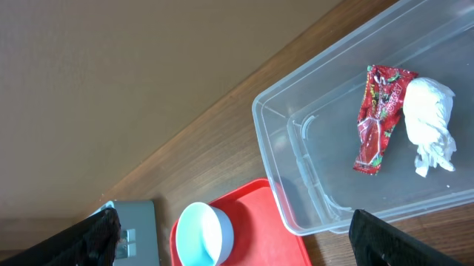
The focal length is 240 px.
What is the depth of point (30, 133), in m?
0.484
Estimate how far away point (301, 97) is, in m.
0.347
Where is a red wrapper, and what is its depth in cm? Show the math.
Pixel: (389, 80)
Opposite edges: (371, 173), (393, 68)
Apparent span = √((393 - 371)² + (173 - 68)²) = 107 px
Actual span ≈ 13.4 cm
Distance = focal length · actual span / apparent span = 240 · 13.4 / 107 = 30.1 cm
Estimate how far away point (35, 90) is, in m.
0.398
